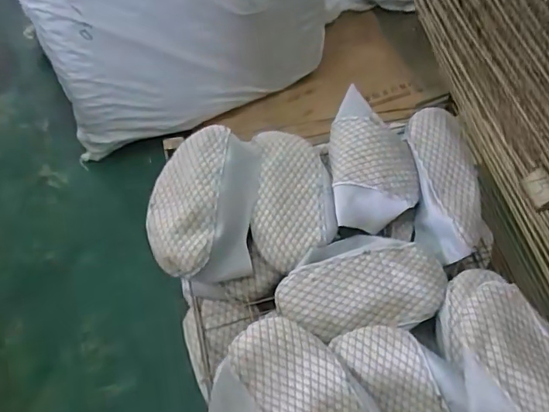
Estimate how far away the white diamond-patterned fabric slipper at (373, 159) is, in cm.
103.8
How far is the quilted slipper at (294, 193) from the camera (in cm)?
101.0
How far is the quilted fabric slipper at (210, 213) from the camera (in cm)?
97.4
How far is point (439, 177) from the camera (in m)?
1.030
